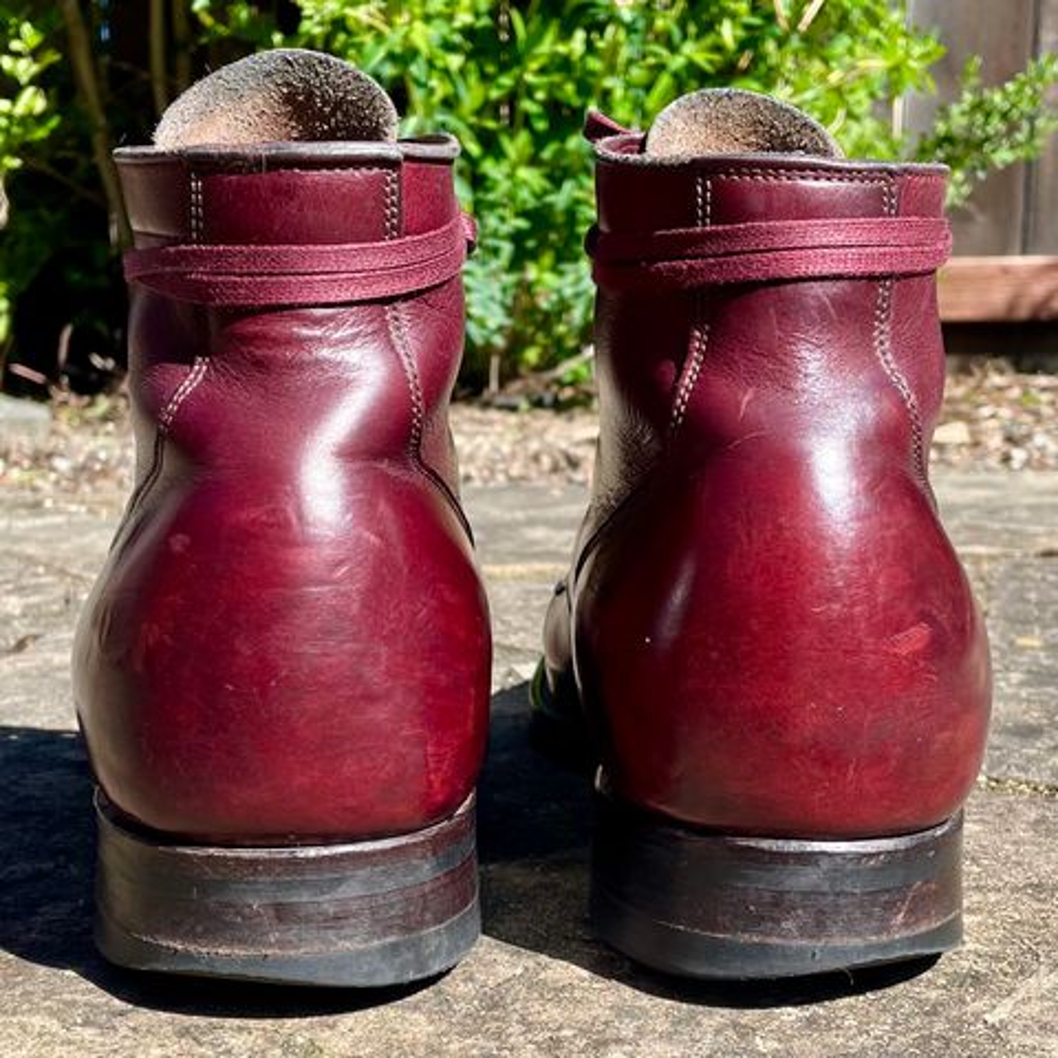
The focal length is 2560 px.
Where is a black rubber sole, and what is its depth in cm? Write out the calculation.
Pixel: (289, 907)
Edges: (100, 902), (479, 911)
Apparent size = √((479 − 100)² + (911 − 902)²) = 379 px
Actual size ≈ 7.1 cm
Distance = focal length × actual size / apparent size = 2560 × 7.1 / 379 = 48.0 cm
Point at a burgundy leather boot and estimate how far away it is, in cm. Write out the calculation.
Pixel: (287, 547)
Edges: (287, 977), (294, 51)
Apparent size = √((294 − 287)² + (977 − 51)²) = 926 px
Actual size ≈ 17.6 cm
Distance = focal length × actual size / apparent size = 2560 × 17.6 / 926 = 48.7 cm
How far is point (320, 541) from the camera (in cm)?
48.1
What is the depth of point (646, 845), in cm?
49.7
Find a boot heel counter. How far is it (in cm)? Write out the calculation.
Pixel: (783, 660)
Edges: (580, 607), (986, 708)
Apparent size = √((986 − 580)² + (708 − 607)²) = 418 px
Actual size ≈ 8.0 cm
Distance = focal length × actual size / apparent size = 2560 × 8.0 / 418 = 49.0 cm
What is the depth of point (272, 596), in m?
0.477
